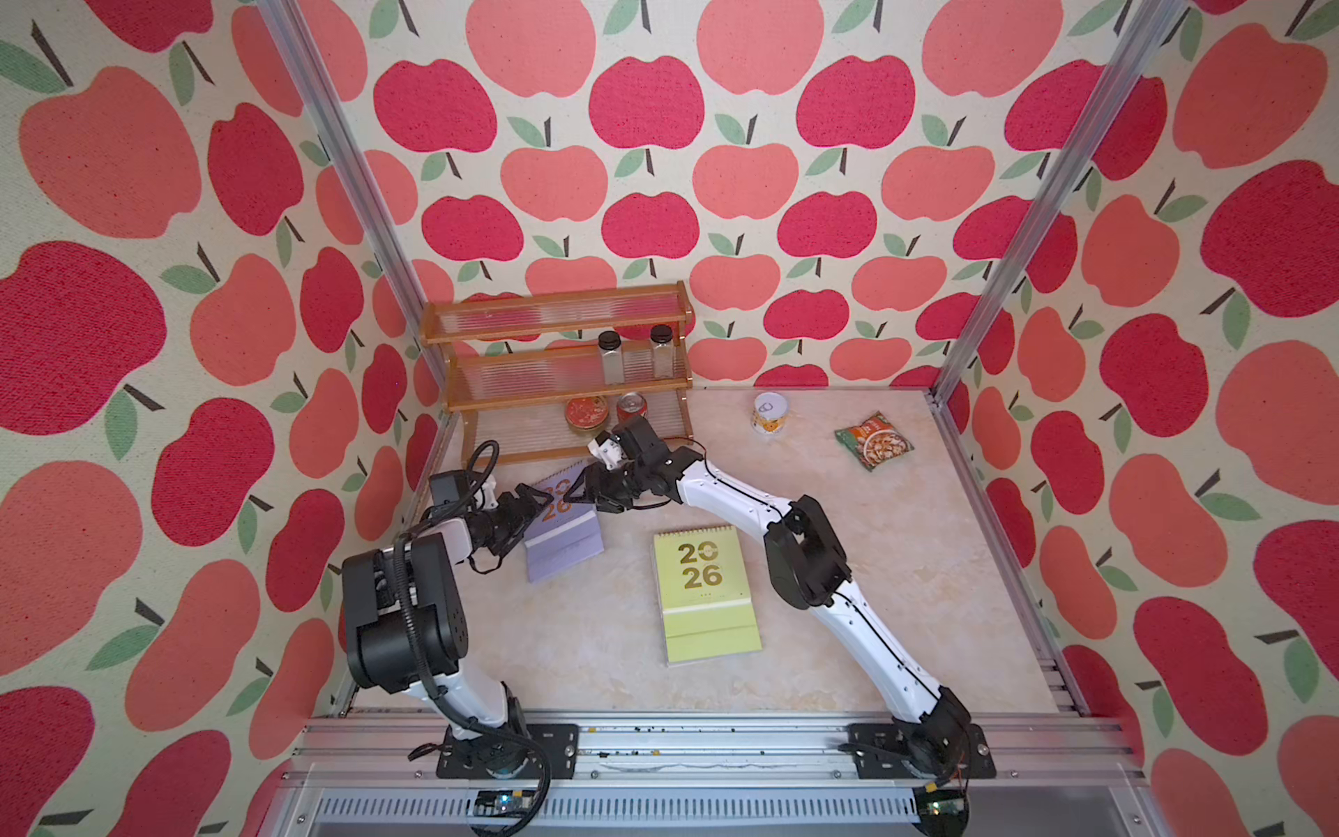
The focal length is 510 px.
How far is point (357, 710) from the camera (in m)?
0.813
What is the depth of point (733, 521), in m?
0.718
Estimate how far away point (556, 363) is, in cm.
116.5
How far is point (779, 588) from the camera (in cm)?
68.3
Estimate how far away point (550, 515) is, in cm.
96.3
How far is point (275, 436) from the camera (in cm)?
70.3
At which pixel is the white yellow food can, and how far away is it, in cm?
(770, 408), 111.3 cm
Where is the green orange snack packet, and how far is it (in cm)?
(872, 442), 109.3 cm
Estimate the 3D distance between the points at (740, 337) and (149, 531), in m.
1.004
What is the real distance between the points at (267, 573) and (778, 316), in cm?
100.3
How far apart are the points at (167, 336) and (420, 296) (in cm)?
53.9
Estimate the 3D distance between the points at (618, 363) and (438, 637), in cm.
61.9
